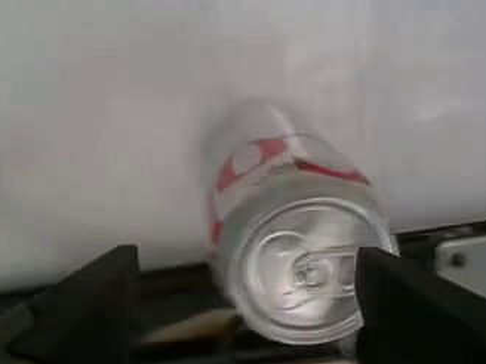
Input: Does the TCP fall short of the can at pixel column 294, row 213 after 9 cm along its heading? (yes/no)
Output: no
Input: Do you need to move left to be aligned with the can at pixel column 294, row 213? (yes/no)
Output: no
